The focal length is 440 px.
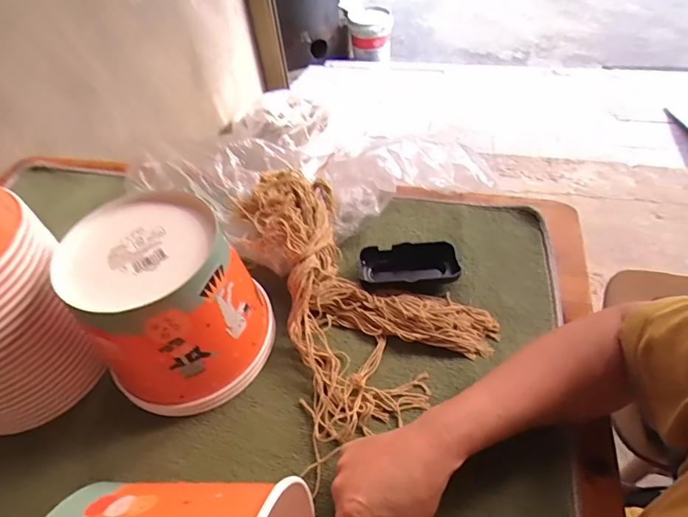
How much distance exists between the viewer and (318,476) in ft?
1.224

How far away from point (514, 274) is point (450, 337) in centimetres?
12.2

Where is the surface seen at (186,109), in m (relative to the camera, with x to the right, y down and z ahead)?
(-0.421, -0.397, 1.174)

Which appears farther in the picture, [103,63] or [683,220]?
[683,220]

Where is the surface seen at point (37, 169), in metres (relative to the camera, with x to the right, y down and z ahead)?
(-0.467, -0.135, 0.669)

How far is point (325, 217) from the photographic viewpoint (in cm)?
51.4

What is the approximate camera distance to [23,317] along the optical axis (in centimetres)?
35.0

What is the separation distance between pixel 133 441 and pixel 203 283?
0.185m

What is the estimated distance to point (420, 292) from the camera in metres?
0.476

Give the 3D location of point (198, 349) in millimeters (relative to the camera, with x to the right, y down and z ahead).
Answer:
(-121, 76, 366)

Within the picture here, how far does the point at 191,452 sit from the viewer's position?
1.292 feet

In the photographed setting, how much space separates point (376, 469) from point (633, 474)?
58.1 centimetres

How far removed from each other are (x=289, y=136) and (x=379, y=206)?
2.581 feet

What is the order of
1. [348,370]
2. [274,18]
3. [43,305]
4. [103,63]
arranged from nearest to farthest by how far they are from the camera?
[43,305], [348,370], [103,63], [274,18]

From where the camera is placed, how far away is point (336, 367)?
1.399 ft

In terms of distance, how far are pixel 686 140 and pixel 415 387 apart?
84.72 inches

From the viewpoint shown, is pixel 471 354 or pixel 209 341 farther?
pixel 471 354

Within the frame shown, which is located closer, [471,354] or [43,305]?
[43,305]

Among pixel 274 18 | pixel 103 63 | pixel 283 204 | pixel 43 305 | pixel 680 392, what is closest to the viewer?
pixel 680 392

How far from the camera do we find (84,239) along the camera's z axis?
0.367 metres

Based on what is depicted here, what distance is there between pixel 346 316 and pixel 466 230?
0.614 feet

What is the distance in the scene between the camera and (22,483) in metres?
0.396

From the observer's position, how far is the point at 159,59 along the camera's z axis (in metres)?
1.069
